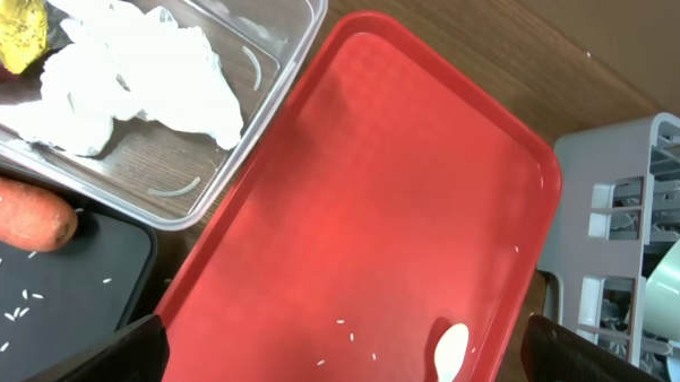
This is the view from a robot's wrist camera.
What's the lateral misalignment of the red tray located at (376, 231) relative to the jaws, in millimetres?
About 26 millimetres to the right.
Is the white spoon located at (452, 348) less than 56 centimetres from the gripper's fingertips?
Yes
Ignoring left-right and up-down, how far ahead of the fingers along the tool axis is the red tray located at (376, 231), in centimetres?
Still 22.3 centimetres.
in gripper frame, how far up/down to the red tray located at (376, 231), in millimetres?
It's 99 millimetres down in the gripper's frame.
